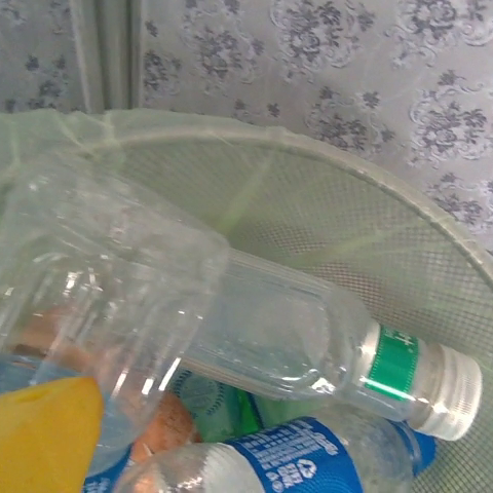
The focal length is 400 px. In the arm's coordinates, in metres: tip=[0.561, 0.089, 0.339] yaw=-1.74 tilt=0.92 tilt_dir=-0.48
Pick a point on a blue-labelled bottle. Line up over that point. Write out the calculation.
Blue-labelled bottle: pixel (291, 463)
Spot straight below the gripper: (198, 413)
Gap right in the picture: about 0.023 m
Gap up in the picture: about -0.019 m
Picture right, in the arm's axes = (cos(yaw), sin(yaw)) = (cos(-1.74), sin(-1.74)) = (-0.168, -0.986)
Picture up, in the arm's axes = (-sin(yaw), cos(yaw)) = (0.986, -0.168)
Move = gap right * picture right + gap up * picture up = 0.023 * (-0.168, -0.986) + (-0.019) * (0.986, -0.168) = (-0.023, -0.019) m
New position = tip + move = (0.561, 0.089) + (-0.023, -0.019) = (0.538, 0.070) m
Length of the move = sqrt((-0.023)^2 + (-0.019)^2) = 0.030 m
Lined up to begin with (within 0.02 m)? 0.030 >= 0.02, so no
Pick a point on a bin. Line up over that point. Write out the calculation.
Bin: pixel (424, 262)
Spot straight below the gripper: (198, 413)
Gap right in the picture: about 0.080 m
Gap up in the picture: about 0.063 m
Picture right, in the arm's axes = (cos(yaw), sin(yaw)) = (cos(-1.74), sin(-1.74)) = (-0.168, -0.986)
Picture up, in the arm's axes = (-sin(yaw), cos(yaw)) = (0.986, -0.168)
Move = gap right * picture right + gap up * picture up = 0.080 * (-0.168, -0.986) + 0.063 * (0.986, -0.168) = (0.049, -0.089) m
New position = tip + move = (0.561, 0.089) + (0.049, -0.089) = (0.610, 0.000) m
Length of the move = sqrt(0.049^2 + (-0.089)^2) = 0.102 m
Lined up to begin with (within 0.02 m)? 0.102 >= 0.02, so no
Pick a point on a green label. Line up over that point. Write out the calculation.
Green label: pixel (392, 364)
Spot straight below the gripper: (198, 413)
Gap right in the picture: about 0.062 m
Gap up in the picture: about 0.018 m
Picture right, in the arm's axes = (cos(yaw), sin(yaw)) = (cos(-1.74), sin(-1.74)) = (-0.168, -0.986)
Picture up, in the arm's axes = (-sin(yaw), cos(yaw)) = (0.986, -0.168)
Move = gap right * picture right + gap up * picture up = 0.062 * (-0.168, -0.986) + 0.018 * (0.986, -0.168) = (0.007, -0.064) m
New position = tip + move = (0.561, 0.089) + (0.007, -0.064) = (0.568, 0.025) m
Length of the move = sqrt(0.007^2 + (-0.064)^2) = 0.064 m
Lined up to begin with (within 0.02 m)? 0.064 >= 0.02, so no
